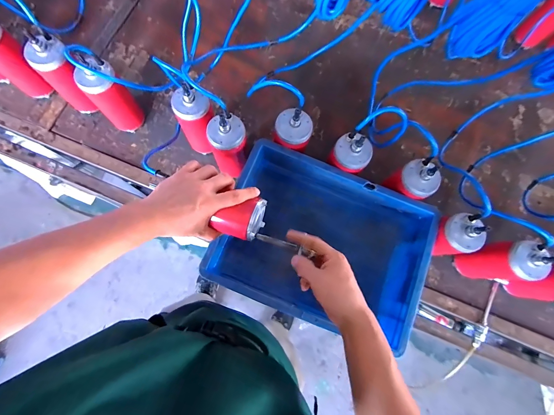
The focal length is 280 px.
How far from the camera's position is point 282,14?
805 millimetres

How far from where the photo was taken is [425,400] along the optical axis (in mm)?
1292

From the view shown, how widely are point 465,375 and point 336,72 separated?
1.440 metres

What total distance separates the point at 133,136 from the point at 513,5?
758 millimetres

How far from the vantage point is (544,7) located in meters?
0.707

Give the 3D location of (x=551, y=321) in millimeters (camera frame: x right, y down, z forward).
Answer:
(663, 276, 665)

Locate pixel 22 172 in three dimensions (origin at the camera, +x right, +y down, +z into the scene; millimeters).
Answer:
(-1303, -182, 1413)

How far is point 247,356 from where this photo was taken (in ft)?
1.312

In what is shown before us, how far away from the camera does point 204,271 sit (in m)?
0.500

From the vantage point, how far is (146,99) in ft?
2.329

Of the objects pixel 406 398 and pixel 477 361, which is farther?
pixel 477 361

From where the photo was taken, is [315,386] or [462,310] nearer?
[462,310]

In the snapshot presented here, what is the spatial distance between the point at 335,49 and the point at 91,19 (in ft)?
2.219

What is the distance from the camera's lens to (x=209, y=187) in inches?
17.02

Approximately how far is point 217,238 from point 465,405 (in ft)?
4.958

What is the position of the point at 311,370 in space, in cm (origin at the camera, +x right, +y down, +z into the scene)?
(16.3, 76.4, 129.1)

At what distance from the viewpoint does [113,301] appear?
1.334 meters

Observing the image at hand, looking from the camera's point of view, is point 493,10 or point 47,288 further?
point 493,10

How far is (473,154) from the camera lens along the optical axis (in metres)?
0.732

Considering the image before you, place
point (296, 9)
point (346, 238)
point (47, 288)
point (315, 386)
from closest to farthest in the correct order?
1. point (47, 288)
2. point (346, 238)
3. point (296, 9)
4. point (315, 386)

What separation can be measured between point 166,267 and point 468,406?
5.121 feet

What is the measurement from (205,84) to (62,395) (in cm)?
69.5

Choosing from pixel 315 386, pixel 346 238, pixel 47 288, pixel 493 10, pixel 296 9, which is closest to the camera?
pixel 47 288
